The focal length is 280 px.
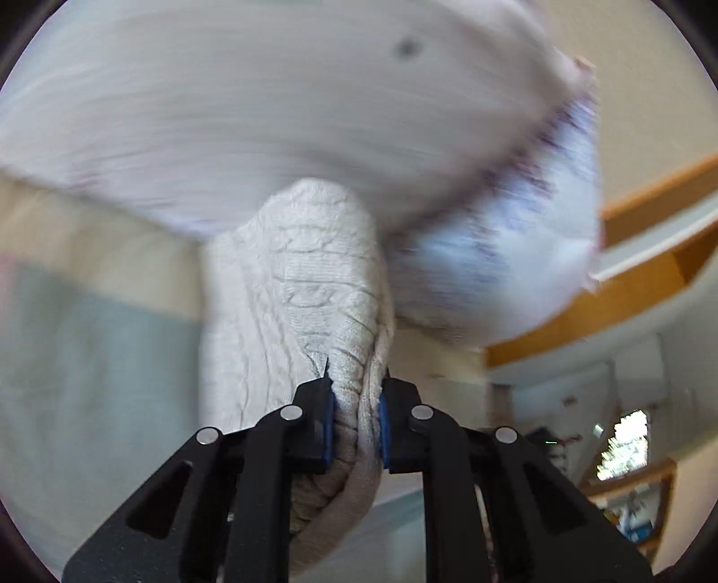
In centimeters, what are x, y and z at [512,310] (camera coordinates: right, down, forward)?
(22.7, 1.9, 36.1)

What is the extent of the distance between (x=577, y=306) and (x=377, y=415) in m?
1.831

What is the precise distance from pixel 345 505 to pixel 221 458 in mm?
49

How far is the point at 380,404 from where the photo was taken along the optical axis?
92 mm

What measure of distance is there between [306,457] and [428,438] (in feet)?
0.116

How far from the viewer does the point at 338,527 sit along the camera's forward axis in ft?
0.250

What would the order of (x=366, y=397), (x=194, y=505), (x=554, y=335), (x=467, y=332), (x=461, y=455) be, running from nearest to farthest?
(x=194, y=505) → (x=461, y=455) → (x=366, y=397) → (x=467, y=332) → (x=554, y=335)

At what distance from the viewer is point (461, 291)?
0.341 m

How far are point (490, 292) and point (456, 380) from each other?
9.69 inches

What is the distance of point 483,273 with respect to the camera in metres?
0.308

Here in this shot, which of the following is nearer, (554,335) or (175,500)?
(175,500)

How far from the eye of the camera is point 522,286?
1.039ft

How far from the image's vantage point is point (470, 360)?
56.3cm

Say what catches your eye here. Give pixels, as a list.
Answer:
- pale pillow (269, 107)
- cream cable-knit sweater (299, 287)

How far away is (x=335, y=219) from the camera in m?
0.141

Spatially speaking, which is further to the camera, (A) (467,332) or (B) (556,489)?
(A) (467,332)

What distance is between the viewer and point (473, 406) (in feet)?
1.797

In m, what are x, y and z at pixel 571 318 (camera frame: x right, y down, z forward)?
(1.342, 0.133, 1.355)
